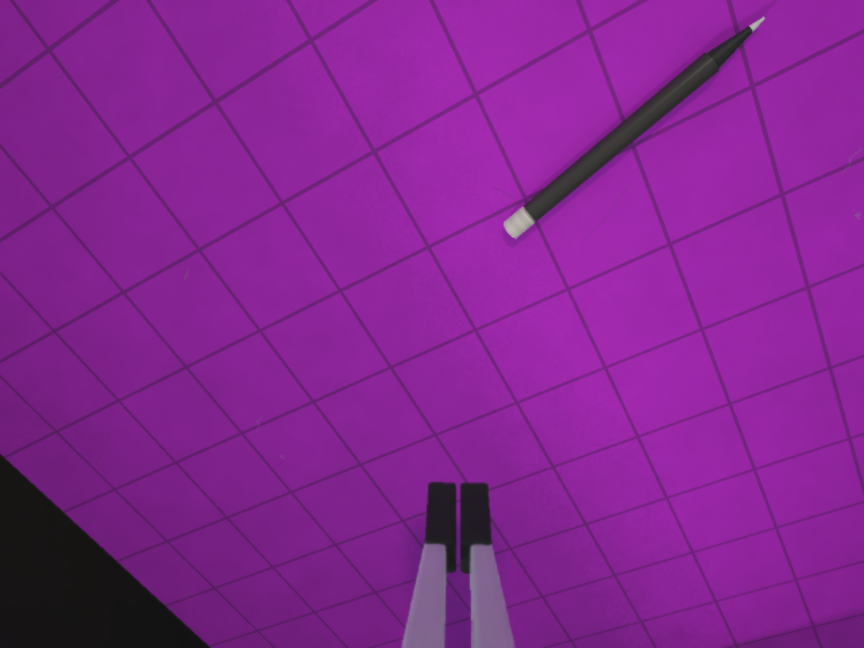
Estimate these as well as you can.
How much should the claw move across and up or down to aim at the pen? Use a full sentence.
Lining up the fingers on the pen means moving them 2.7 inches right and 2.1 inches up.

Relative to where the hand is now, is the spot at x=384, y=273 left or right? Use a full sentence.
The side of the gripper that the spot at x=384, y=273 is on is the left.

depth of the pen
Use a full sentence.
Looking through the camera, the pen is about 9.4 inches away.

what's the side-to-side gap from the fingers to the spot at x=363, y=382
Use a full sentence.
To be in line with the spot at x=363, y=382, the fingertips should slide 1.9 inches left.

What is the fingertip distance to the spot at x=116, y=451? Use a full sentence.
The distance from the fingertips to the spot at x=116, y=451 is 11.5 inches.

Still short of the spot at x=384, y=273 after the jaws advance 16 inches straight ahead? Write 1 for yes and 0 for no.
0

